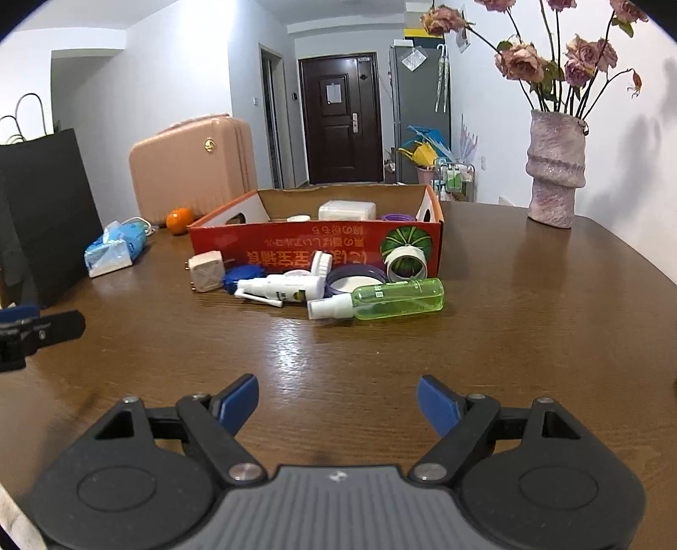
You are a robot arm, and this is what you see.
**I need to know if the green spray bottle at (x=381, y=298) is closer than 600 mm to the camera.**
Yes.

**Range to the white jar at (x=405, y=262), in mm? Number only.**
327

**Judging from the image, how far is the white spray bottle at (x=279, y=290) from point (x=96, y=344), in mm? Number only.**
232

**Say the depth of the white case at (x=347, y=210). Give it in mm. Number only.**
483

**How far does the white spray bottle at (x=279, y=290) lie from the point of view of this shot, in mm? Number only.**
314

